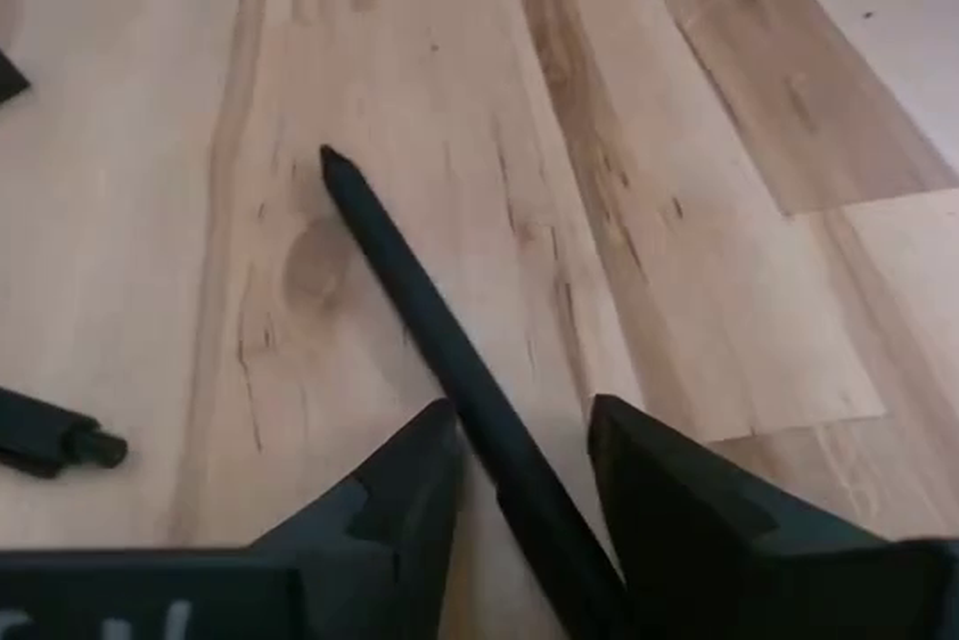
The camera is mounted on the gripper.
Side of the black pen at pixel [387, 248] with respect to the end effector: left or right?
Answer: left
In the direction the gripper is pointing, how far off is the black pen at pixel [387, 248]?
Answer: 0.032 m
